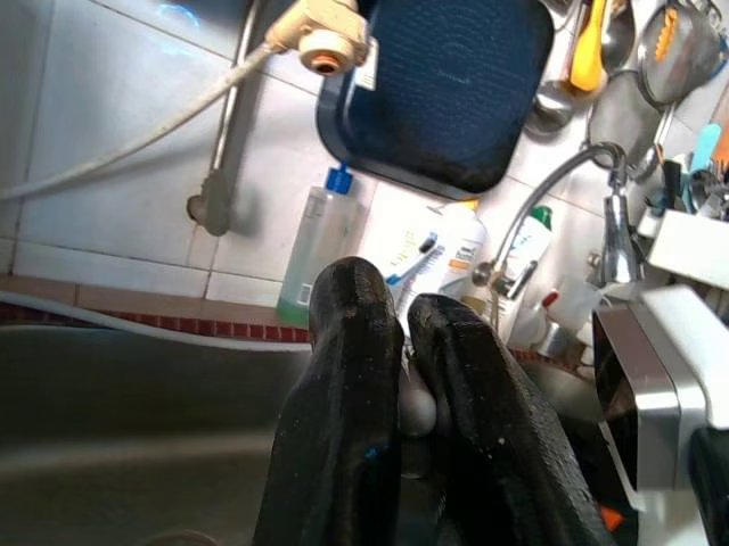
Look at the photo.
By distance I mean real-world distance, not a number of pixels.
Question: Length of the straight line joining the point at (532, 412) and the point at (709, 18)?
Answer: roughly 107.0 centimetres

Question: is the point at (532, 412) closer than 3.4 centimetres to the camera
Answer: no

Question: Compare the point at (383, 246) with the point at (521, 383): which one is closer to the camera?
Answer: That's the point at (521, 383).

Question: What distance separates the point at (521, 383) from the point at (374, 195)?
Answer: Estimated: 59.7 centimetres.

